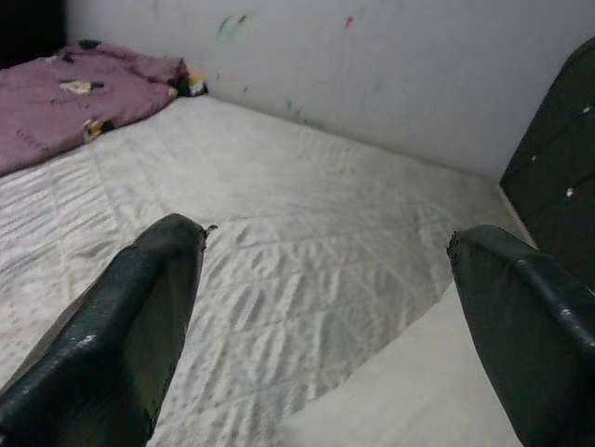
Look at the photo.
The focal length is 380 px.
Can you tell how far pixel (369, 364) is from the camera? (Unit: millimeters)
around 469mm
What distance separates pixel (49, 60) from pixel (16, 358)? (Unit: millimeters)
around 1253mm
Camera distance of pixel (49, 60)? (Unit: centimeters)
around 133.5cm
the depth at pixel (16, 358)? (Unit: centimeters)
around 46.4cm
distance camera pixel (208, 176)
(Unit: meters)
around 0.943m
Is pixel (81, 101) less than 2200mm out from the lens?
yep
